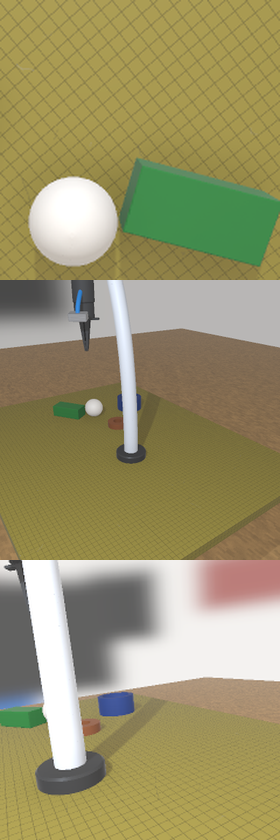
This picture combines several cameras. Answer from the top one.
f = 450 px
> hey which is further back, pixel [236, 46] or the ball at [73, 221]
Pixel [236, 46].
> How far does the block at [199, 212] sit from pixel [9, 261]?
16.4 cm.
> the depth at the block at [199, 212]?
34.1 cm.
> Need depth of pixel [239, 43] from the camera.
37.2 cm.
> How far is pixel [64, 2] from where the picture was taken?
35.2 cm.
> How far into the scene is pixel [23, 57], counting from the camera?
35.3 cm.
